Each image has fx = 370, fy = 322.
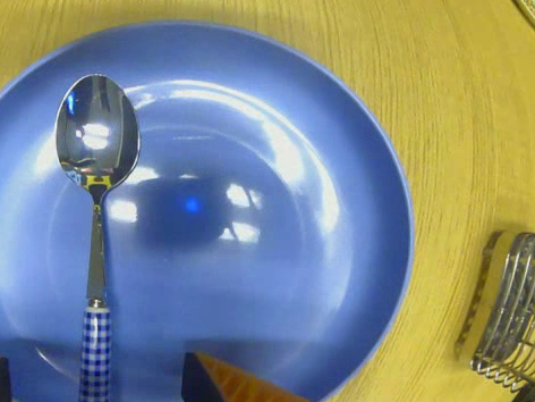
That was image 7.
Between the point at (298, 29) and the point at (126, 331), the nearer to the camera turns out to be the point at (126, 331).
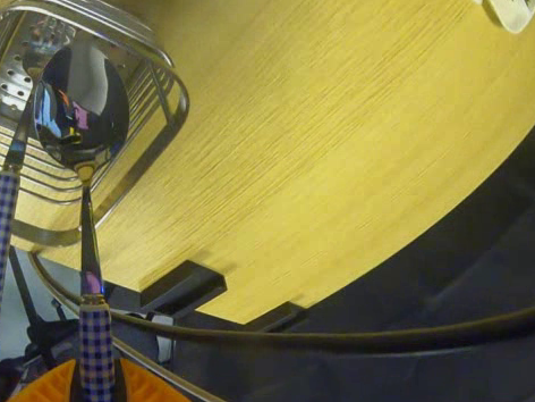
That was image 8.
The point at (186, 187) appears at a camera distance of 267 millimetres.
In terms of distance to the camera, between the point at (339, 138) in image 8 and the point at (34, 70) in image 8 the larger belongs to the point at (339, 138) in image 8.
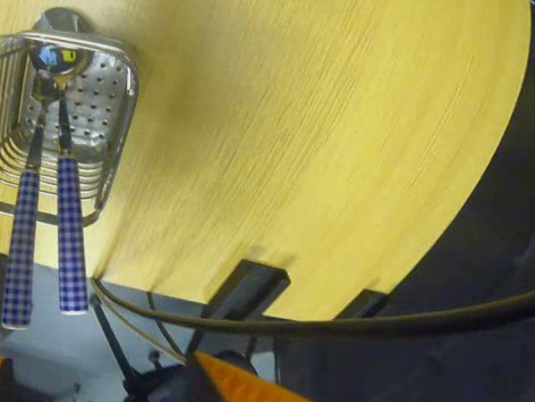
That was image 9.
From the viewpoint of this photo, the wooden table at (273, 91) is 259 millimetres away.
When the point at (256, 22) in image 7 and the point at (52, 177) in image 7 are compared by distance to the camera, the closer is the point at (52, 177) in image 7.
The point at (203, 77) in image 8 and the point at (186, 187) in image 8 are 96 millimetres apart.
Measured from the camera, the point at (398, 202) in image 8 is 365 millimetres away.
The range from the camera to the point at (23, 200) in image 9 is 148 millimetres.
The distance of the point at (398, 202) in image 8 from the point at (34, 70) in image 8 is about 337 millimetres.
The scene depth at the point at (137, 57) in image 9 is 217 millimetres.
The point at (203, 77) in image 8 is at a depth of 210 millimetres.
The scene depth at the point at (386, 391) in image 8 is 634 millimetres.
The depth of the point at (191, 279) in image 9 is 338 millimetres.
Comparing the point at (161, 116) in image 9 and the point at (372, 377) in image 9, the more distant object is the point at (372, 377) in image 9.
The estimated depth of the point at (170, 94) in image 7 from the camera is 154 millimetres.
